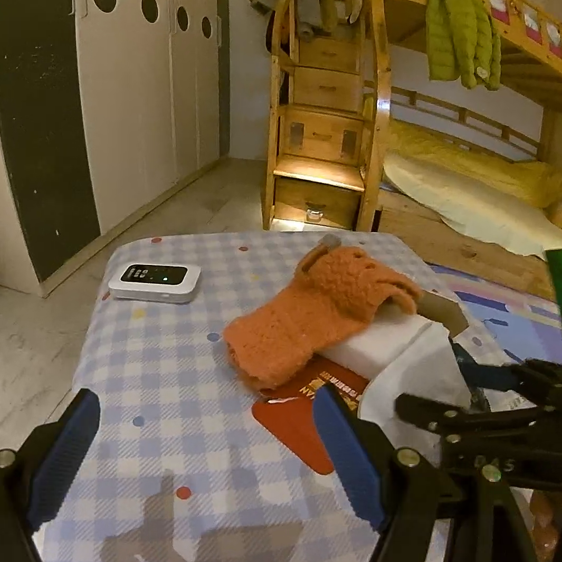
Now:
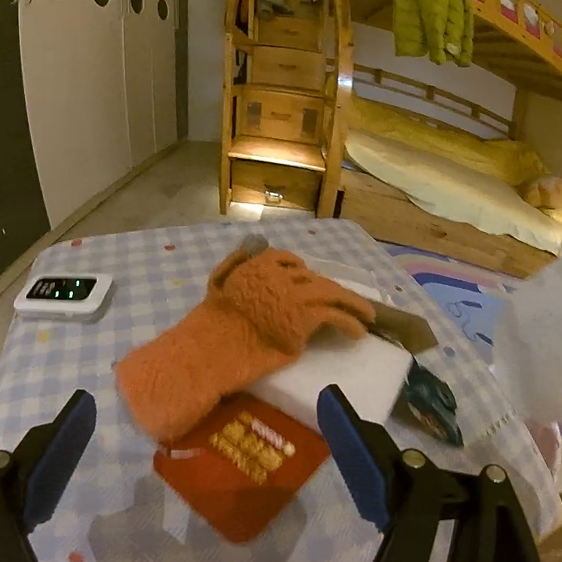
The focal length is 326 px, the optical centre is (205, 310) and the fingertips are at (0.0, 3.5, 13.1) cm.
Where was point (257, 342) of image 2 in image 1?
[337, 314]
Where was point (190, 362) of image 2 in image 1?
[287, 328]
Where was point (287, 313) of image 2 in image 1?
[364, 289]
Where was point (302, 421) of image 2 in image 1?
[368, 378]
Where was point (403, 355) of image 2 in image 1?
[443, 331]
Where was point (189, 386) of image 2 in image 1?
[290, 344]
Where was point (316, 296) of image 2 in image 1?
[384, 277]
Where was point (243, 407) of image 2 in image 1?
[322, 368]
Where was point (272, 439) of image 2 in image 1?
[347, 391]
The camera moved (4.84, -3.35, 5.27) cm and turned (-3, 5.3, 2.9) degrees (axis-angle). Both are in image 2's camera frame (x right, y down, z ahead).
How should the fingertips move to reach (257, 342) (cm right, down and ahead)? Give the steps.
Same point in image 1: (337, 314)
Lens distortion: small
With the camera's turn undone = (337, 314) rotated by (3, -5.3, -2.9) degrees = (303, 291)
Parallax in y = 291 − 342 = -51 px
Pixels from centre = 291 − 310 = -19 px
Depth = (focal length × move down − pixels from centre × move ahead) ÷ parallax = (326 × (-3.35) − (-19) × 5.27) ÷ (-51) = (-1092.1 − (-100.13)) ÷ (-51) = -991.97 ÷ (-51) = 19.5 cm
Right of the camera = (x − centre x) × depth ÷ focal length = (257 − 205) × 19.5 ÷ 326 = 3.1 cm
Down from the camera = (y − centre y) × depth ÷ focal length = (342 − 310) × 19.5 ÷ 326 = 1.9 cm
Offset = (right, down, depth) − fingertips = (3.1, 1.9, 19.5) − (0.0, 3.5, 13.1) = (3.1, -1.6, 6.4) cm
Between the fingers? no
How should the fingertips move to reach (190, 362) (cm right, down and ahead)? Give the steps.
Same point in image 1: (287, 328)
Lens distortion: small
With the camera's turn undone = (287, 328) rotated by (3, -5.3, -2.9) degrees = (256, 307)
Parallax in x = 256 − 190 = 66 px
Pixels from centre = 256 − 205 = 51 px
Depth = (focal length × move right − pixels from centre × move ahead) ÷ parallax = (326 × 4.84 − 51 × 5.27) ÷ 66 = (1577.84 − 268.77) ÷ 66 = 1309.07 ÷ 66 = 19.8 cm
Right of the camera = (x − centre x) × depth ÷ focal length = (190 − 205) × 19.8 ÷ 326 = -0.9 cm
Down from the camera = (y − centre y) × depth ÷ focal length = (362 − 310) × 19.8 ÷ 326 = 3.2 cm
Offset = (right, down, depth) − fingertips = (-0.9, 3.2, 19.8) − (0.0, 3.5, 13.1) = (-0.9, -0.3, 6.7) cm
Between the fingers? no
